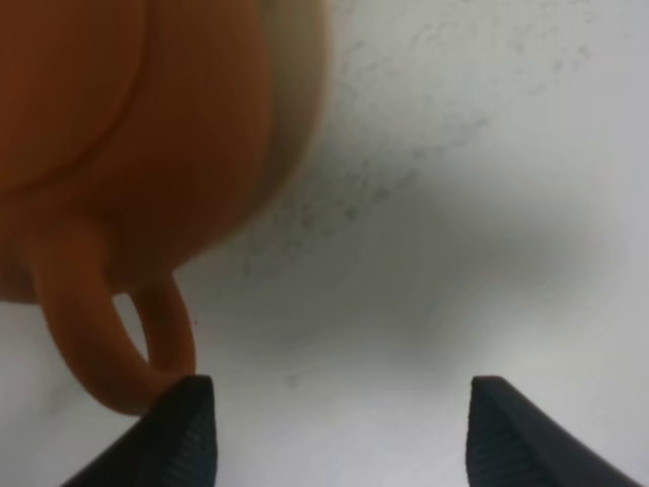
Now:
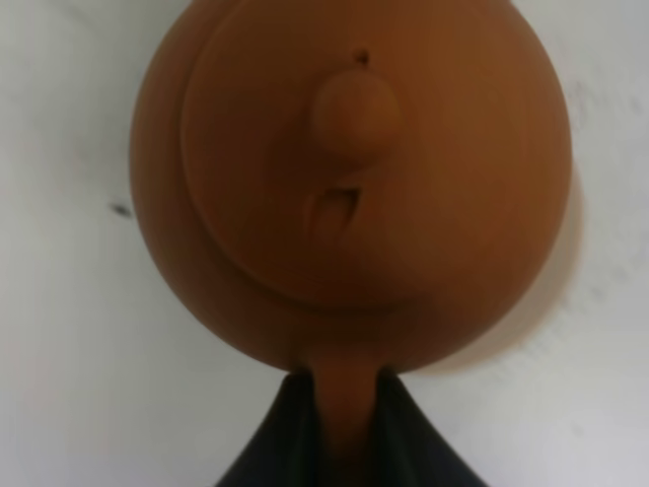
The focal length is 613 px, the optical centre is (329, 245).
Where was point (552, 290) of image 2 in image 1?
[263, 189]
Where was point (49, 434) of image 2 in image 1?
out of view
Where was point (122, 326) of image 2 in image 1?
out of view
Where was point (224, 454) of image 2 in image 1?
out of view
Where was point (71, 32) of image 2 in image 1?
out of view
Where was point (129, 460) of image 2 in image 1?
out of view
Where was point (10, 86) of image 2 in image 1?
out of view
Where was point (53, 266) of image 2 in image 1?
out of view
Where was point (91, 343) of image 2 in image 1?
out of view
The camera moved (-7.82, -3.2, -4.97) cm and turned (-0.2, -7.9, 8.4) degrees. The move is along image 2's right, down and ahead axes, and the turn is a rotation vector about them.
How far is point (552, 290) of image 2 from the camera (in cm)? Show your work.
Match in image 1: (263, 189)
Lens distortion: small
Corrected for the turn = (263, 189) rotated by (0.2, 7.9, -8.4) degrees = (340, 191)
Disparity in x = 340 - 552 = -212 px
Pixels from centre = 340 - 329 = 11 px
Depth = (focal length * move right - pixels from centre * move ahead) / disparity = (613 * (-7.82) - 11 * (-4.97)) / (-212) = (-4793.66 - (-54.67)) / (-212) = -4738.99 / (-212) = 22.4 cm
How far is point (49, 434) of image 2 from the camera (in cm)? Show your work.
Match in image 1: out of view, so can't triangulate
Estimated depth: about 25.7 cm
